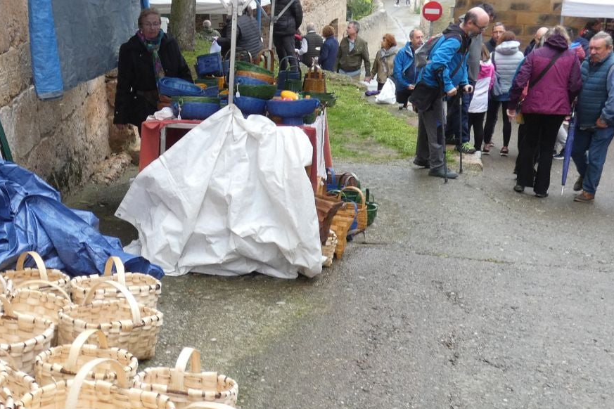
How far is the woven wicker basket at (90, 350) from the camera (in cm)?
294.9
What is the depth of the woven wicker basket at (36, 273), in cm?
390.0
